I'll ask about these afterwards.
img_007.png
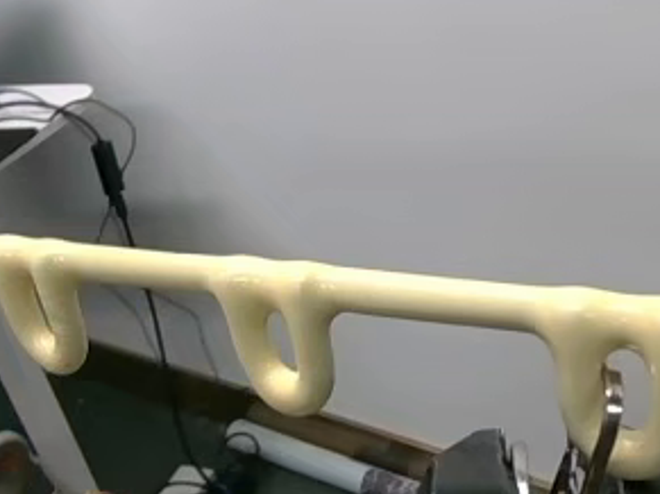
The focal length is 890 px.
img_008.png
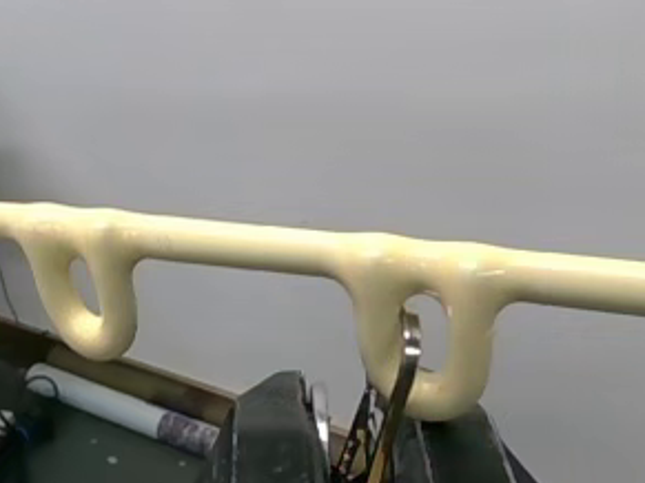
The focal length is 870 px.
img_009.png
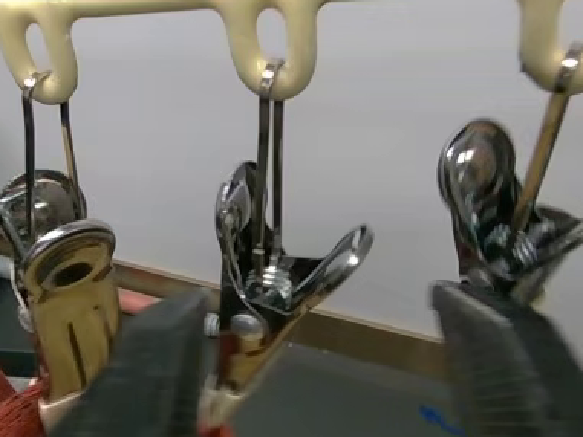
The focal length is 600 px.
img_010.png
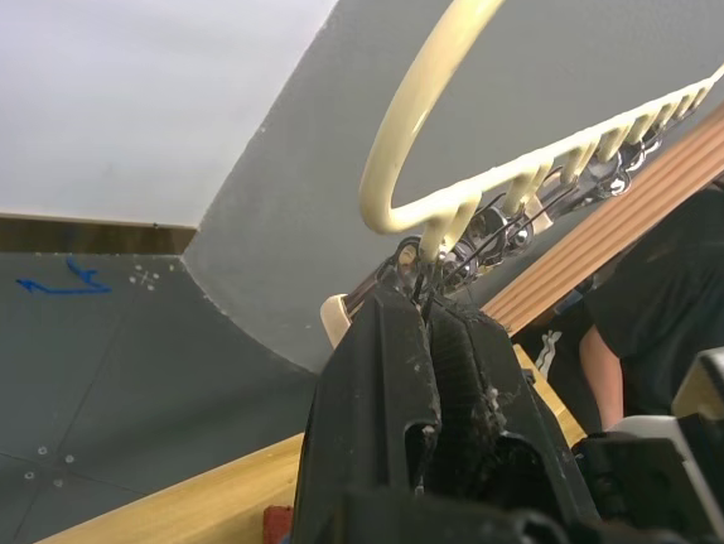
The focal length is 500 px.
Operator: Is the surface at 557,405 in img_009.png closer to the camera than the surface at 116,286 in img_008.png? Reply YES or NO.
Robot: YES.
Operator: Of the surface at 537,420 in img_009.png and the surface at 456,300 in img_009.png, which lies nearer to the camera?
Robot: The surface at 537,420 in img_009.png.
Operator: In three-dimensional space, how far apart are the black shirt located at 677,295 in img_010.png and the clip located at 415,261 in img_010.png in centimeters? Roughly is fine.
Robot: 96cm.
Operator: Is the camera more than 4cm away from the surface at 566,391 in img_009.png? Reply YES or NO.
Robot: YES.
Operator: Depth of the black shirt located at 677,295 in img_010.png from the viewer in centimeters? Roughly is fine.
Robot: 88cm.
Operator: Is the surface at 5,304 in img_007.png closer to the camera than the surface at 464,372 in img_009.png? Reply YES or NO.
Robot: NO.
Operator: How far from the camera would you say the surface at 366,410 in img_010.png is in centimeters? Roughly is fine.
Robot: 6cm.
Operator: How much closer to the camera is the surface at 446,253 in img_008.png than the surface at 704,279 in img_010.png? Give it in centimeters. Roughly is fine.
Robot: 78cm.
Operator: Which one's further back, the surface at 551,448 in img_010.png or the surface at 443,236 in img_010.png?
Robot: The surface at 443,236 in img_010.png.
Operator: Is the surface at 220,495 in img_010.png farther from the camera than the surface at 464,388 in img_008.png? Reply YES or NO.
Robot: YES.
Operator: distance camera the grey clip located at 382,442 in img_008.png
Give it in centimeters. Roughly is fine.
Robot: 8cm.
